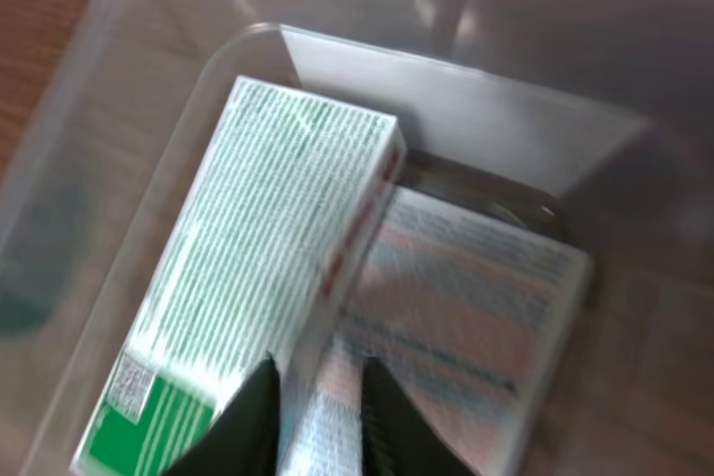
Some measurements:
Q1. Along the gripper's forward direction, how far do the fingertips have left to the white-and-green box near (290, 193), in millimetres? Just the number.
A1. 37

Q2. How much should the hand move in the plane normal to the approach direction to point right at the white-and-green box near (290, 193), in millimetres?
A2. 8 to the left, then 34 up

